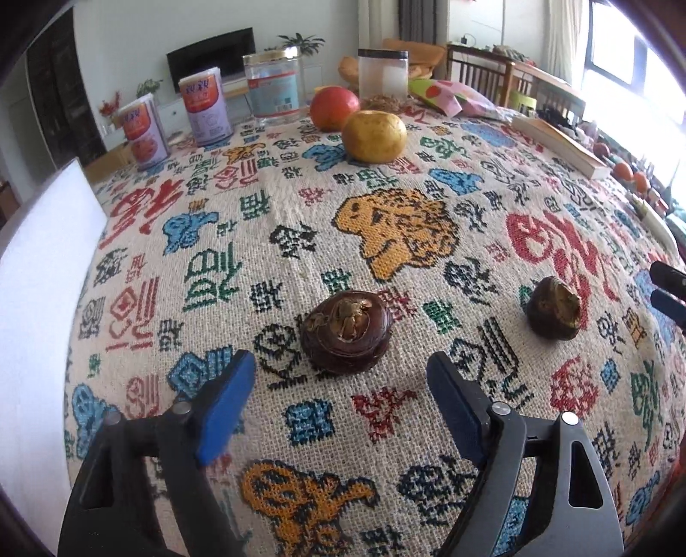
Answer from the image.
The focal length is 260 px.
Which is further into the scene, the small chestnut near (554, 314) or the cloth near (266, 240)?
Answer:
the cloth
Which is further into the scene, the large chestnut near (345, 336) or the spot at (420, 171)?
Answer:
the spot at (420, 171)
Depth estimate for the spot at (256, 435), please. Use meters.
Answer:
0.107 m
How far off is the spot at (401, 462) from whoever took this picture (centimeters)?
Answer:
9.6 cm
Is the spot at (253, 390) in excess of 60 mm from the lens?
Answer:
yes
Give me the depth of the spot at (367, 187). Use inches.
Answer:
8.7 in
